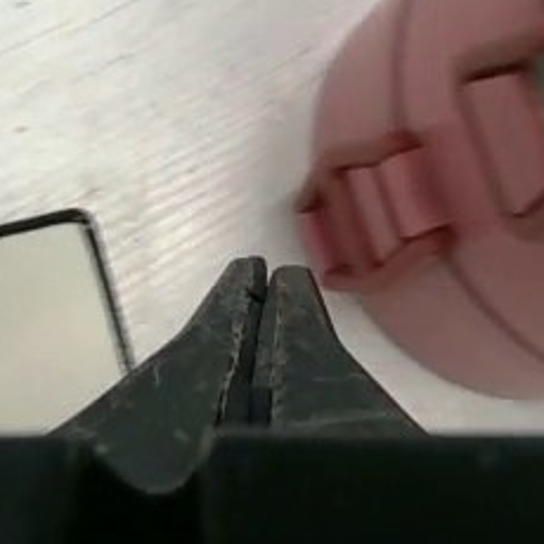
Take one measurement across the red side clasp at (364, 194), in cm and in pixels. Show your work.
True size ≈ 3.3 cm
Opposite edges: (349, 147), (393, 279)
Apparent size = sqrt((393 - 349)^2 + (279 - 147)^2) = 139 px
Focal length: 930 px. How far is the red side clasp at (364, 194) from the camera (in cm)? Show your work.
Distance = focal length * true size / apparent size = 930 * 3.3 / 139 = 22.1 cm
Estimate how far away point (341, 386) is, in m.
0.09
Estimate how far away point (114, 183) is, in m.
0.26
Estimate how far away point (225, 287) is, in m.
0.13
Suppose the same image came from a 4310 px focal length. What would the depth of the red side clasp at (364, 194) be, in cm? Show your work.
Distance = focal length * true size / apparent size = 4310 * 3.3 / 139 = 102.3 cm
